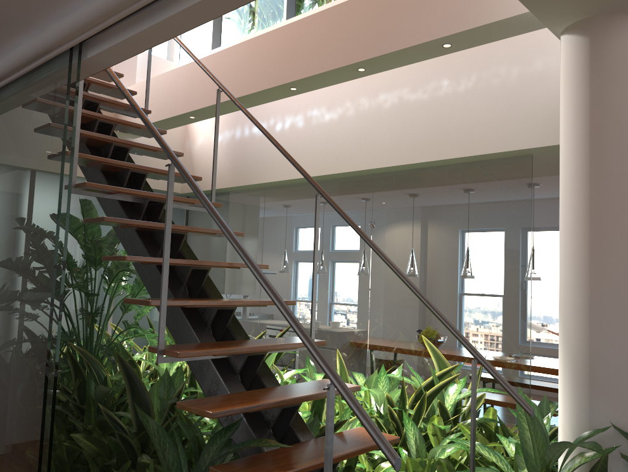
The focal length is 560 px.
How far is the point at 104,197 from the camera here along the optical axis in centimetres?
268

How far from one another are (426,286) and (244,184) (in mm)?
1976

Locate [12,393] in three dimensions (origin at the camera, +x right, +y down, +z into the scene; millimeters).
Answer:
(-1202, 625, 2244)

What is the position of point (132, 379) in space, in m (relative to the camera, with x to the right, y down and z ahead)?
(-0.83, 0.65, 2.57)

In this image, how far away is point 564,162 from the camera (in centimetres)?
237

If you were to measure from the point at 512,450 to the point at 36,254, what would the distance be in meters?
2.28

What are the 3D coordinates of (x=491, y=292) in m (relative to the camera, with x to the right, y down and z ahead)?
(1.11, 0.36, 3.52)

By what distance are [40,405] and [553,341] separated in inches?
283

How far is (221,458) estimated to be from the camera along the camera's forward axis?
199 cm

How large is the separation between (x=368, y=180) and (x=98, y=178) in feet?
6.60

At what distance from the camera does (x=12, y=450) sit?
7.19 feet

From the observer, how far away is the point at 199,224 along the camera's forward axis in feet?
18.6

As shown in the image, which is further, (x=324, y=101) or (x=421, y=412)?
(x=324, y=101)

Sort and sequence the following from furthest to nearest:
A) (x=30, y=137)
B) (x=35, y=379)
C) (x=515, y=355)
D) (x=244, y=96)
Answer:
(x=244, y=96)
(x=515, y=355)
(x=30, y=137)
(x=35, y=379)

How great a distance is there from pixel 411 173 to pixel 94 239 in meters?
2.17

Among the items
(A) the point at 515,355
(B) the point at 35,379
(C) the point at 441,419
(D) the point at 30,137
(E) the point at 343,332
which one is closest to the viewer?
(B) the point at 35,379

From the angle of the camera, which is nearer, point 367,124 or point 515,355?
point 515,355

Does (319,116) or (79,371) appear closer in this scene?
(79,371)

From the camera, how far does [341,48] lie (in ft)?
10.9

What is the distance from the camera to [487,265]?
140 inches

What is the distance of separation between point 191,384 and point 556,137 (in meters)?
2.60

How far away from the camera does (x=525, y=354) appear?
334 cm

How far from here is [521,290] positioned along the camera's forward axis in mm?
3389
